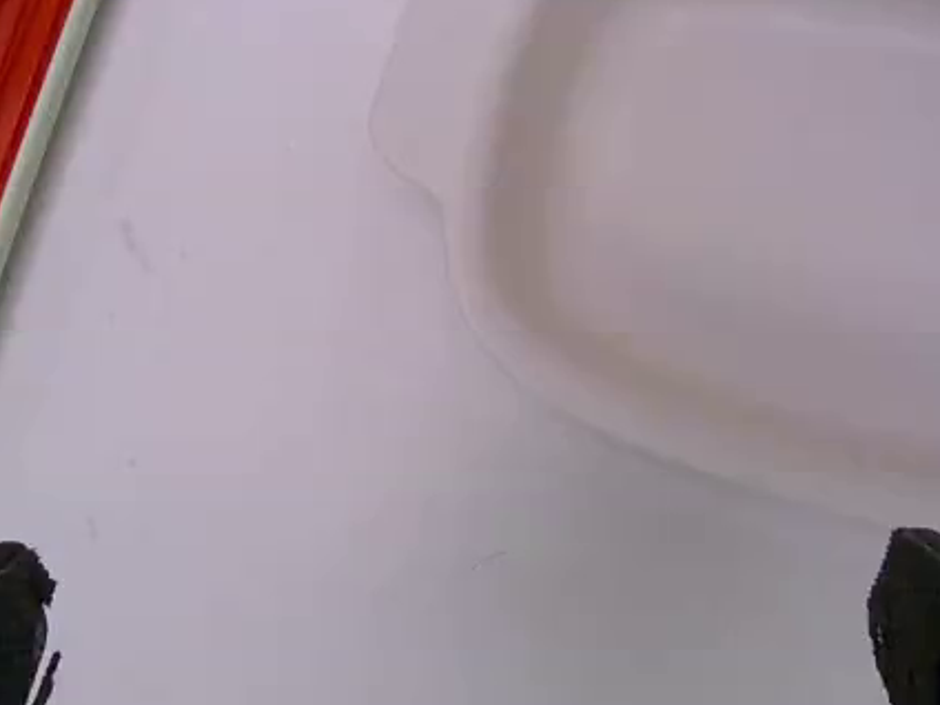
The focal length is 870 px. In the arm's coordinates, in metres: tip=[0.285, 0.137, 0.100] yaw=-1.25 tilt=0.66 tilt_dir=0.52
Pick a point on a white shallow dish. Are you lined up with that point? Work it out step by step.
White shallow dish: pixel (788, 147)
Spot straight below the gripper: (546, 503)
Gap right in the picture ≈ 0.068 m
Gap up in the picture ≈ 0.092 m
Picture right, in the arm's axes = (cos(yaw), sin(yaw)) = (cos(-1.25), sin(-1.25)) = (0.315, -0.949)
Picture up, in the arm's axes = (-sin(yaw), cos(yaw)) = (0.949, 0.315)
Move = gap right × picture right + gap up × picture up = 0.068 × (0.315, -0.949) + 0.092 × (0.949, 0.315) = (0.109, -0.036) m
Target = tip + move = (0.285, 0.137) + (0.109, -0.036) = (0.394, 0.101) m
Length of the move = √(0.109² + (-0.036)²) = 0.115 m
Lined up (within 0.02 m)? 0.115 ≥ 0.02, so no
